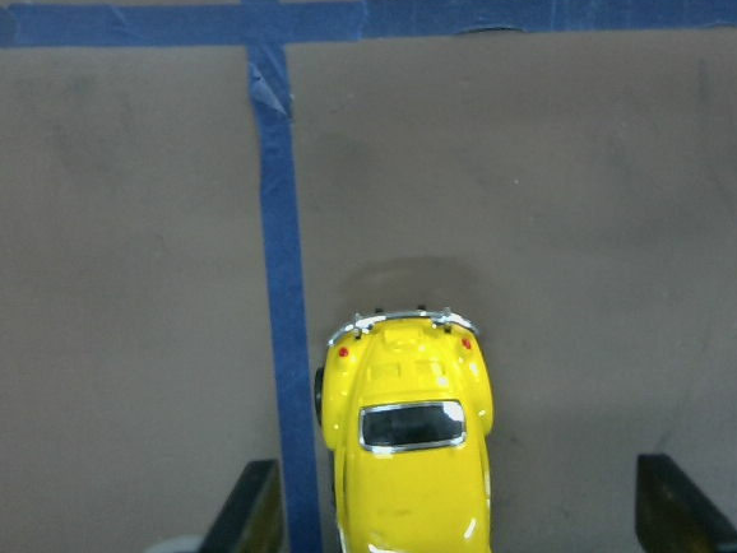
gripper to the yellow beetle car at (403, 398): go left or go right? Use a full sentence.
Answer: Aligning the TCP with the yellow beetle car at (403, 398) requires a shift to the left.
